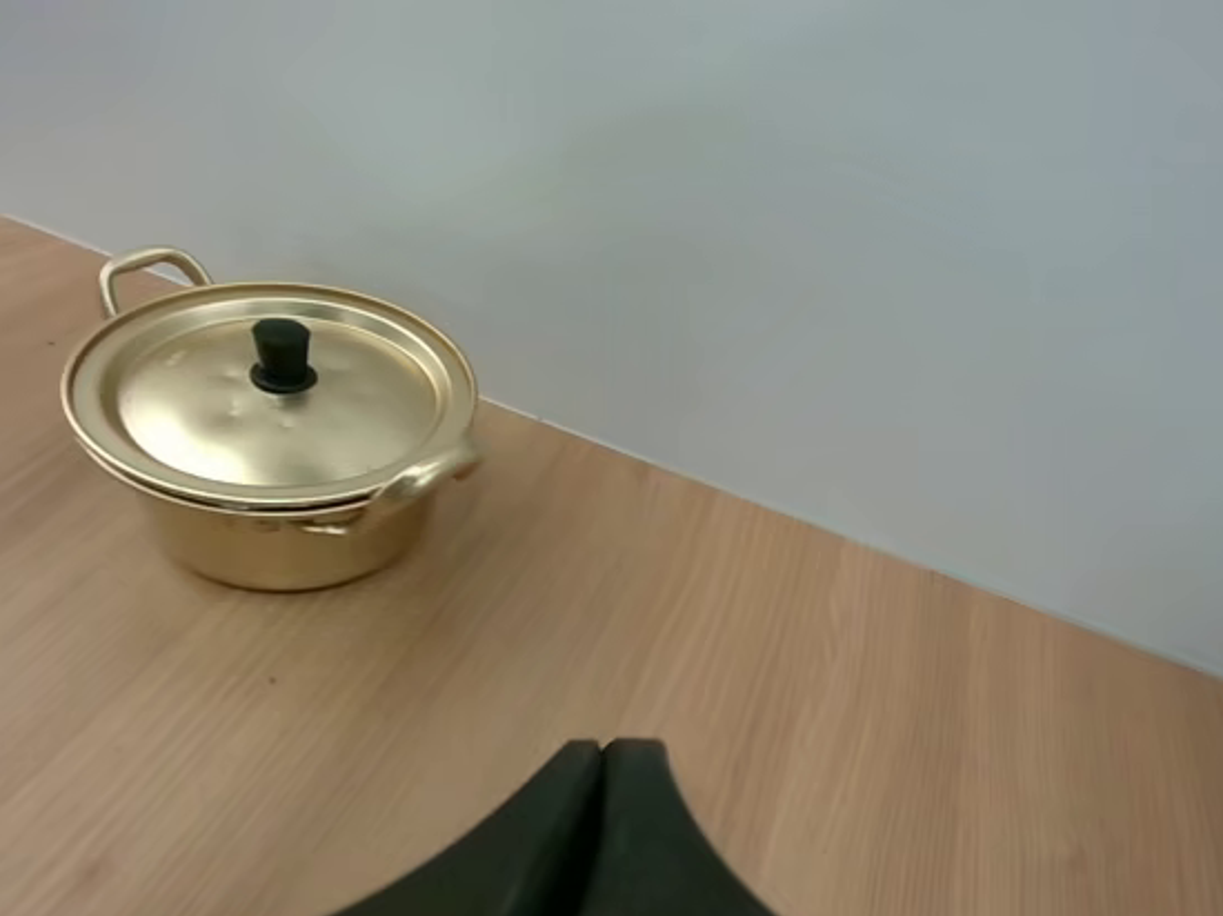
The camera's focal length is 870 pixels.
* **width of the pot (cm):** 17.4
* **depth to the pot (cm):** 36.2
